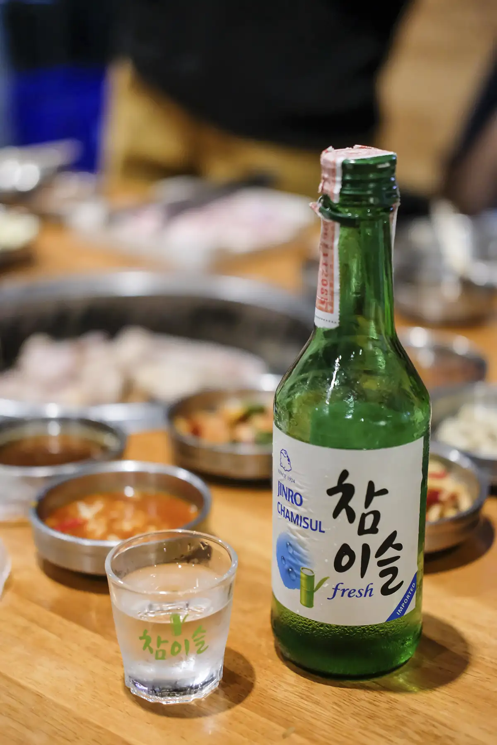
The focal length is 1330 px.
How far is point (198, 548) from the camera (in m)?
0.547
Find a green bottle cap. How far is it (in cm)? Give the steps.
Location: (359, 175)
Edges: (321, 168), (396, 181)
Span in the image = √((396 − 321)² + (181 − 168)²) = 76 px
Actual span ≈ 2.8 cm
Depth = focal length × actual span / span in the image = 1330 × 2.8 / 76 = 49.0 cm
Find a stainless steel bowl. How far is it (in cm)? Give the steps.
Location: (108, 483)
Edges: (33, 538), (193, 474)
Span in the image = √((193 − 33)² + (538 − 474)²) = 172 px
Actual span ≈ 8.4 cm
Depth = focal length × actual span / span in the image = 1330 × 8.4 / 172 = 65.0 cm
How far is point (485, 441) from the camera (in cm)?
72.6
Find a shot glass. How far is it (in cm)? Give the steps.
Location: (172, 612)
Edges: (172, 530), (172, 702)
Span in the image = 702 − 530 = 172 px
Actual span ≈ 6.8 cm
Depth = focal length × actual span / span in the image = 1330 × 6.8 / 172 = 52.6 cm
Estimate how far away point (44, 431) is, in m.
0.742
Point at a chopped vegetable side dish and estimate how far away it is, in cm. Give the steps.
Location: (230, 423)
Edges: (175, 425), (272, 421)
Span in the image = √((272 − 175)² + (425 − 421)²) = 97 px
Actual span ≈ 5.5 cm
Depth = focal length × actual span / span in the image = 1330 × 5.5 / 97 = 75.4 cm
